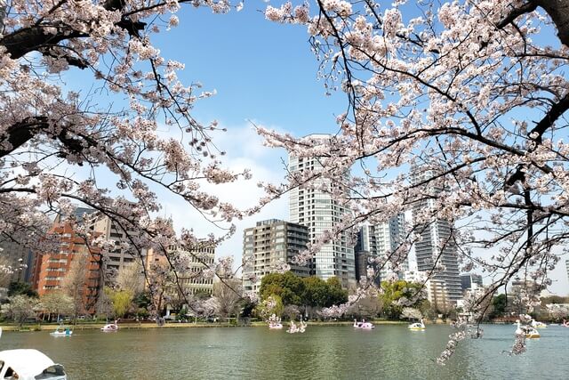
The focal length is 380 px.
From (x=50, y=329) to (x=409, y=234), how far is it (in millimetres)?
40187

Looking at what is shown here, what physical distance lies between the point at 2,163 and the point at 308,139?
4.11m

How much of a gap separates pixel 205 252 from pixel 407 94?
3.09 meters

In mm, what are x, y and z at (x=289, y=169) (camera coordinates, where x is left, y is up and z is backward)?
(-71, 295, -5547)

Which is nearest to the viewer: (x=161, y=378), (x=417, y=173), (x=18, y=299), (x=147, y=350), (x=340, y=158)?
(x=340, y=158)

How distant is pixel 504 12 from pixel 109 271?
17.0 feet

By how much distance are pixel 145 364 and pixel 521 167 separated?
15367mm

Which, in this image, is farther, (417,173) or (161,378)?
(161,378)

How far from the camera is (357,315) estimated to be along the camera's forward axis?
214 feet

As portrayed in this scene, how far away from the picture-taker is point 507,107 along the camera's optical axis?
15.7ft

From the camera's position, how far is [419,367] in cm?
1549

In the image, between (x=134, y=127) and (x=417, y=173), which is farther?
(x=417, y=173)

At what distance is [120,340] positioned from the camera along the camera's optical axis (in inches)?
973

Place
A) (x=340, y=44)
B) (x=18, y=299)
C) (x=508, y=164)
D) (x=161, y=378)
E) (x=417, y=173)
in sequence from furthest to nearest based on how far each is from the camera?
(x=18, y=299) > (x=161, y=378) > (x=417, y=173) > (x=508, y=164) > (x=340, y=44)

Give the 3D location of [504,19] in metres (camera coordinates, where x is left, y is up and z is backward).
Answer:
(-1.97, 1.53, -3.44)

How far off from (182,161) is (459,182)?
3491 mm

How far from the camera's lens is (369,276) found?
235 inches

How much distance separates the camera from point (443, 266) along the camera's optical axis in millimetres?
5785

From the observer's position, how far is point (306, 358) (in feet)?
58.1

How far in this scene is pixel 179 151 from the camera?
3.85m

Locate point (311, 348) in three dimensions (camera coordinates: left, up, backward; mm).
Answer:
(-1527, -8909, -21656)

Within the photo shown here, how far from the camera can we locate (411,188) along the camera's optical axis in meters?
4.92
